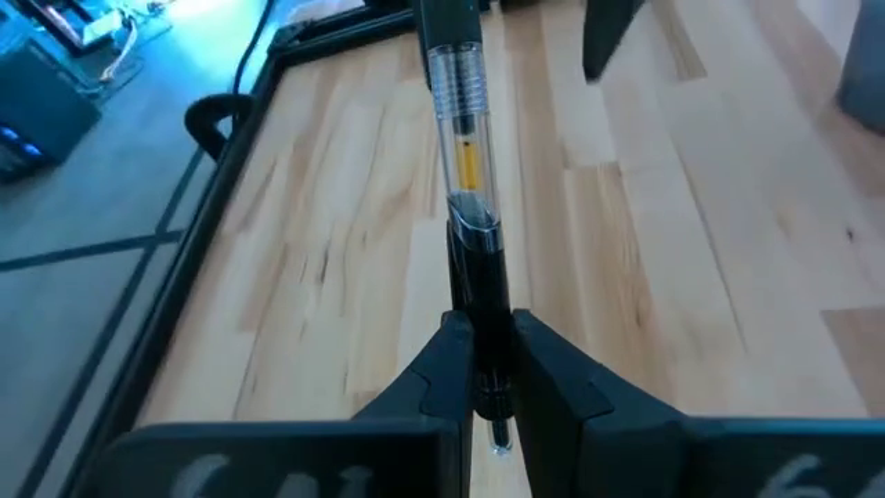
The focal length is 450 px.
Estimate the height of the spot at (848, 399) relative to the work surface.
Its height is 0.0 centimeters.

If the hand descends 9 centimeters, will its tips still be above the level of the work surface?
yes

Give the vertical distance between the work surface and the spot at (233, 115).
It's 1.9 centimeters up.

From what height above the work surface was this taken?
The camera is at 28.0 centimeters.

